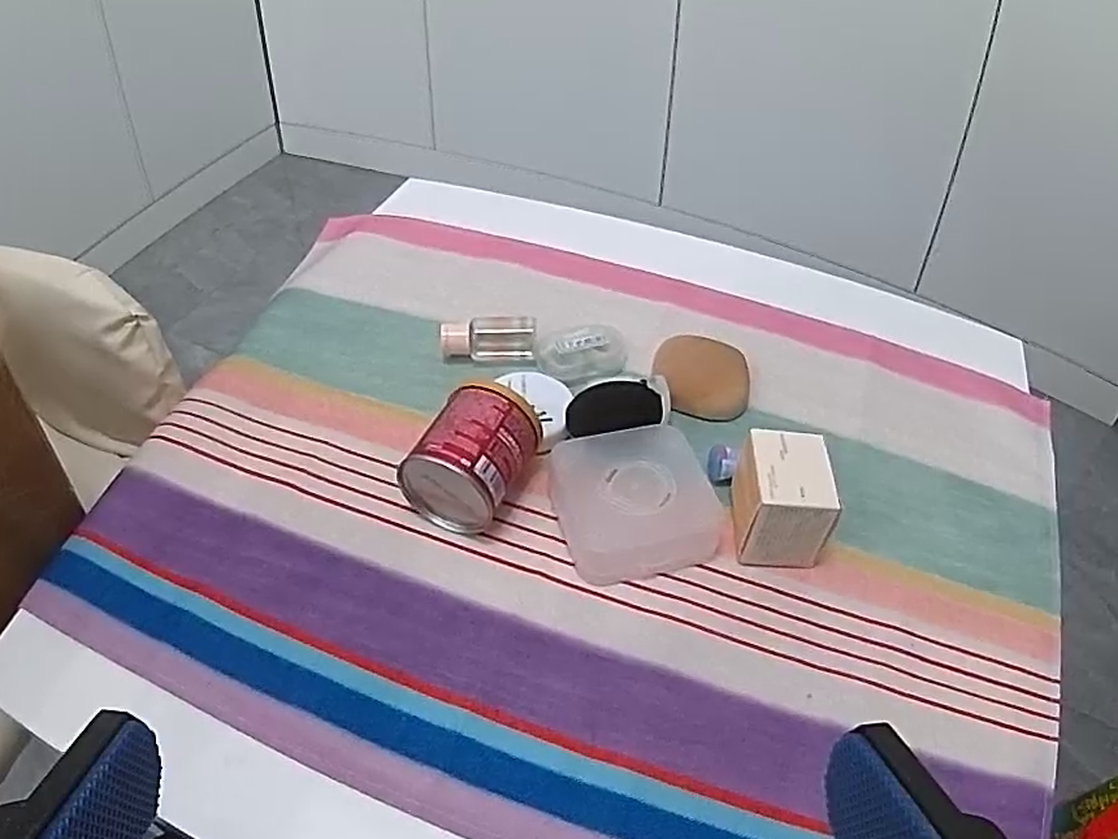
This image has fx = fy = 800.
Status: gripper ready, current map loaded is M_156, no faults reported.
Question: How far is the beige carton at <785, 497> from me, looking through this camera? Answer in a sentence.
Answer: The estimated depth of the beige carton at <785, 497> from the camera is 37.4 centimetres.

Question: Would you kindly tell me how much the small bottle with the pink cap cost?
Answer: Sorry, the photo can't show its price.

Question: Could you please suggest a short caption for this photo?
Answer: Assorted small items on a covered table

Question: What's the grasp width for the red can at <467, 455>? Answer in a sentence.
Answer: The red can at <467, 455> measures 5.9 centimetres across.

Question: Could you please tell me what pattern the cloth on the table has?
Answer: Multicoloured stripes

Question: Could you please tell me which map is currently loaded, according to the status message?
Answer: M_156

